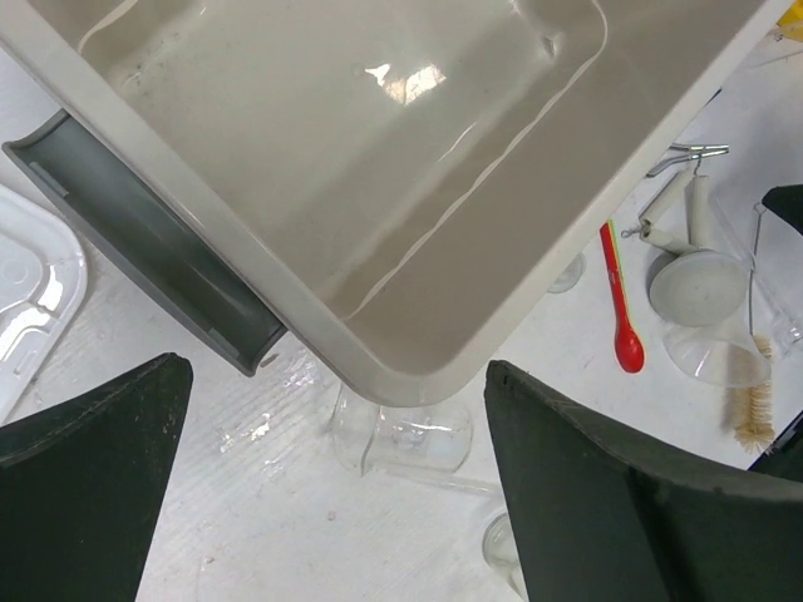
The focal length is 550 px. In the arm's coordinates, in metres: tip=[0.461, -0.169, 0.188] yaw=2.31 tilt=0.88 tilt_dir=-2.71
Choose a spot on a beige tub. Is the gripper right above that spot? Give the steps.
Beige tub: at (394, 147)
Where the gripper would land: (307, 353)
Error right in the picture ≈ 0.094 m
Error up in the picture ≈ 0.104 m
Picture right, in the arm's axes = (cos(yaw), sin(yaw)) = (cos(2.31), sin(2.31)) = (-0.674, 0.739)
Picture up, in the arm's axes = (-sin(yaw), cos(yaw)) = (-0.739, -0.674)
Move = error right × picture right + error up × picture up = 0.094 × (-0.674, 0.739) + 0.104 × (-0.739, -0.674) = (-0.140, -0.001) m
Target = tip + move = (0.461, -0.169) + (-0.140, -0.001) = (0.321, -0.170) m
Length of the move = √((-0.140)² + (-0.001)²) = 0.140 m
Lined up (within 0.02 m)? 0.140 ≥ 0.02, so no
